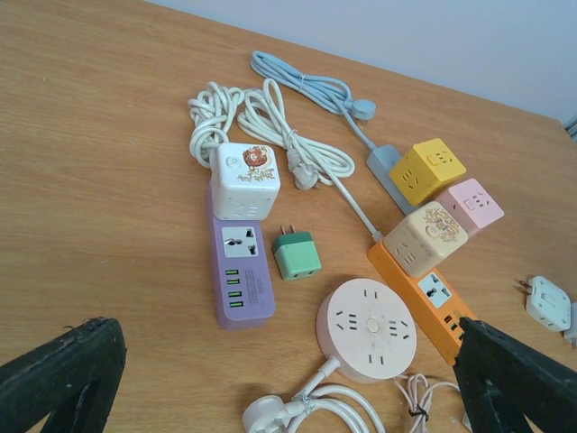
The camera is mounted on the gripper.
Identify the one closer to the camera: point 543,257 or point 66,361.
A) point 543,257
B) point 66,361
B
How far is point 117,72 away from point 253,212?
A) 29 cm
B) 44 cm
A
please estimate depth for point 284,317
A) 80 cm
B) 36 cm
C) 24 cm
D) 54 cm
B
From the camera's point of view, which is nearer: point 117,72 or point 512,29?
A) point 512,29
B) point 117,72
B
which is nearer, point 103,373 or point 253,212
A) point 253,212
B) point 103,373
B
dist point 543,257 to point 284,317?
A) 44 cm
B) 82 cm
A
